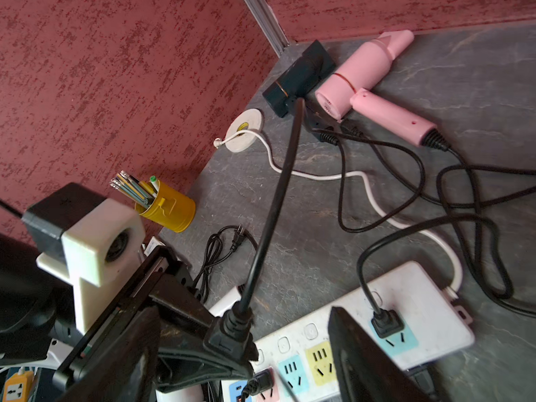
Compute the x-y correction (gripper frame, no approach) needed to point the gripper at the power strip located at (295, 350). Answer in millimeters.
63 mm to the right; 212 mm down
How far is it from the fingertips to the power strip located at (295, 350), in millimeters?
approx. 250 mm
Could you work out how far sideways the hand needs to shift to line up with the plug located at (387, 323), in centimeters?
14.6 cm to the right
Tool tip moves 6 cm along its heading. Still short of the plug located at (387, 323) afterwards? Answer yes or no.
yes
